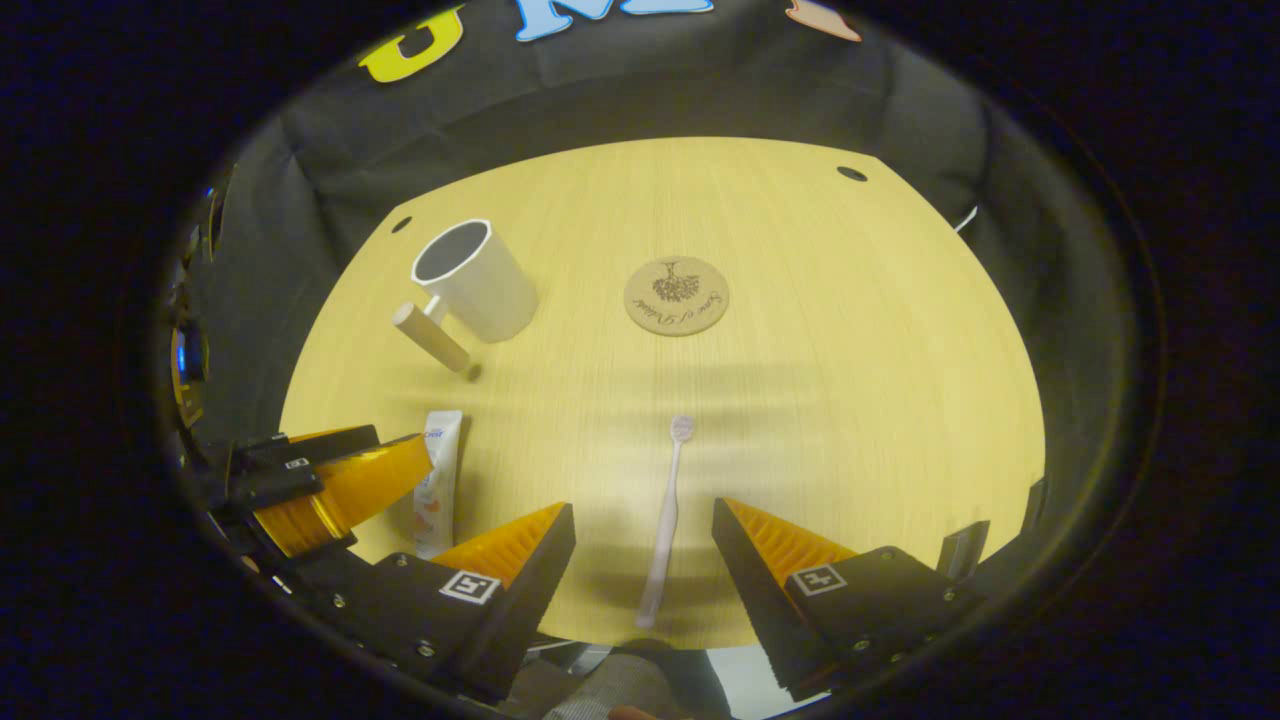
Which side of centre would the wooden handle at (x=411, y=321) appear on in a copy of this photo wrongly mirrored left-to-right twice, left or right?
Left
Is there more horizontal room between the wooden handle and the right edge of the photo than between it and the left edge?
Yes
